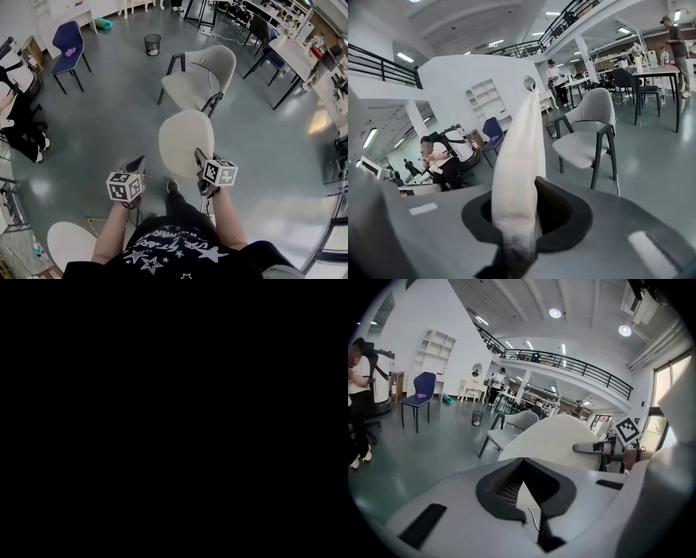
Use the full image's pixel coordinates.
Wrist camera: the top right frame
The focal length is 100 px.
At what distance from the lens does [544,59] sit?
14.086 feet

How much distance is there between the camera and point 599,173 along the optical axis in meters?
0.80

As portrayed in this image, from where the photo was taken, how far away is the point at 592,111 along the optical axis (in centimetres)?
67.3

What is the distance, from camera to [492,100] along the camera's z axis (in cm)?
295.8

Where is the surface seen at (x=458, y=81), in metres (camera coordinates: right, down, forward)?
(-2.005, -1.727, 2.486)

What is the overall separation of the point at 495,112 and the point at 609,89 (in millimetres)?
3881

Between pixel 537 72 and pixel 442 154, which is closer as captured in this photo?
pixel 442 154

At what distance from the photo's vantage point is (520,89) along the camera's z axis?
10.289 feet

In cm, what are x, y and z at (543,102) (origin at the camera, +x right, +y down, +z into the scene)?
(75.3, -131.4, 325.7)

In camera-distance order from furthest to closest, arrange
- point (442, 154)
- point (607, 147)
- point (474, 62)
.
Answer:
point (474, 62) > point (442, 154) > point (607, 147)

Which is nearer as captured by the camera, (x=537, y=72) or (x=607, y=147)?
(x=607, y=147)

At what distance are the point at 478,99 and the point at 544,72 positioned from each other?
4.48m

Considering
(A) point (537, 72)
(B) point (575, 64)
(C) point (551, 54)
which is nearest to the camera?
(A) point (537, 72)

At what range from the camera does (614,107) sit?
152.9cm

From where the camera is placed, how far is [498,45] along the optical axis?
5191 mm

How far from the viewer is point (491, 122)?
72.50 inches

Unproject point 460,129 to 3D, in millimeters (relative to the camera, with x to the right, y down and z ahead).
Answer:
(-1846, -259, 2737)

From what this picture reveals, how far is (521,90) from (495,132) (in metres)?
2.05

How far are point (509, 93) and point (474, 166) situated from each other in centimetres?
239.3

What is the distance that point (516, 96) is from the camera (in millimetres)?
3164

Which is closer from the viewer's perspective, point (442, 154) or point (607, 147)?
point (607, 147)

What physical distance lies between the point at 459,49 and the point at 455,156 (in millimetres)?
7173

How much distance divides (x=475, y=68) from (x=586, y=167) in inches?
142.50
